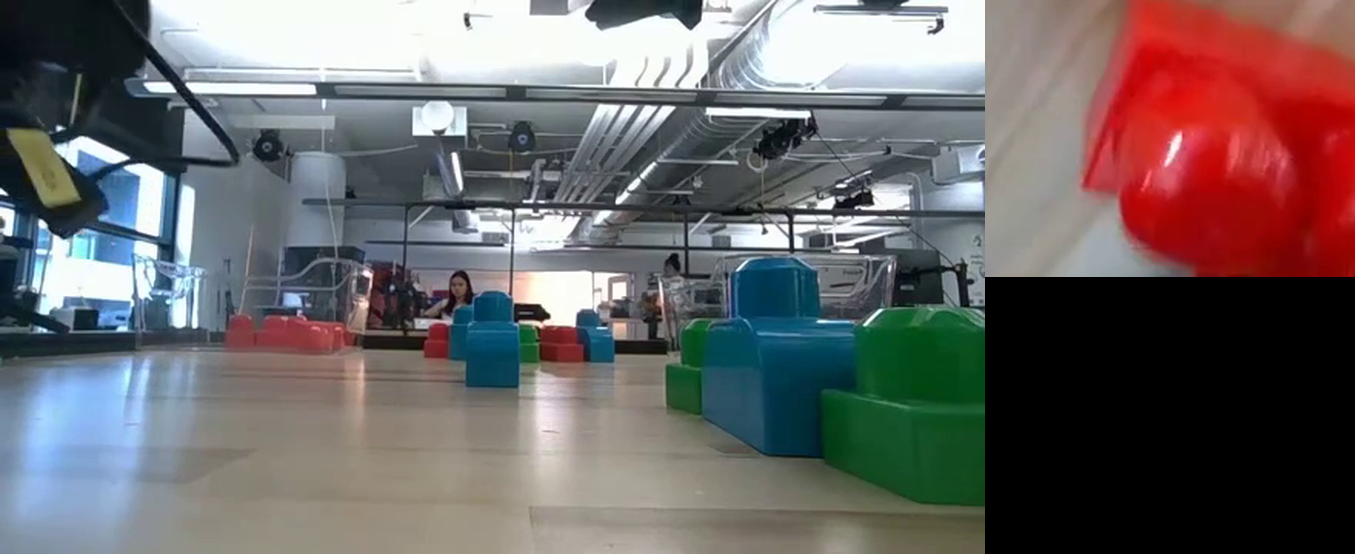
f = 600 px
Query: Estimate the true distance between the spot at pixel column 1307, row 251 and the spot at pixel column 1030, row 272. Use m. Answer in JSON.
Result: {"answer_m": 0.070}
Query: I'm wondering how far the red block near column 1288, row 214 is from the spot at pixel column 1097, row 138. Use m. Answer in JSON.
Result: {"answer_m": 0.035}
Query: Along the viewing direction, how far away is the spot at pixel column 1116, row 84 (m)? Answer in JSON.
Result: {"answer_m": 0.099}
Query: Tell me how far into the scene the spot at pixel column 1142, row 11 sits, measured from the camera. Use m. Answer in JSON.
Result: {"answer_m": 0.098}
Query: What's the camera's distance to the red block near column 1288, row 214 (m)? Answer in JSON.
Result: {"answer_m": 0.094}
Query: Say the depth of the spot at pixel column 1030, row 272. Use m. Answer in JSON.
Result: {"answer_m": 0.140}
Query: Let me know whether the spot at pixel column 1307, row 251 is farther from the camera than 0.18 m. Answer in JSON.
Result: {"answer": false}
